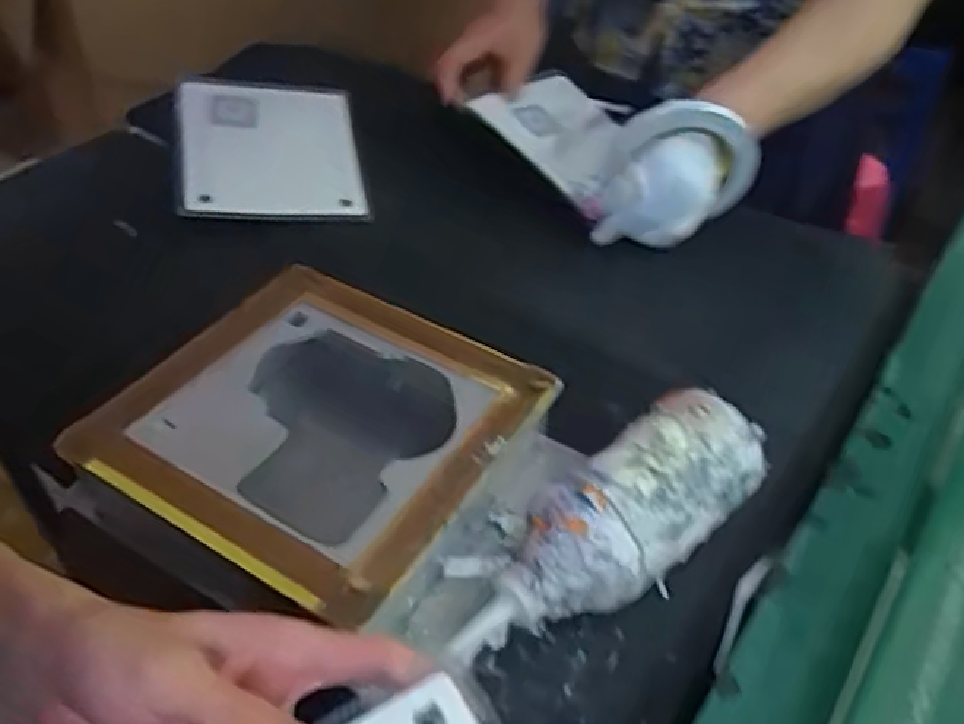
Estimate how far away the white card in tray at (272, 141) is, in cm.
70.5
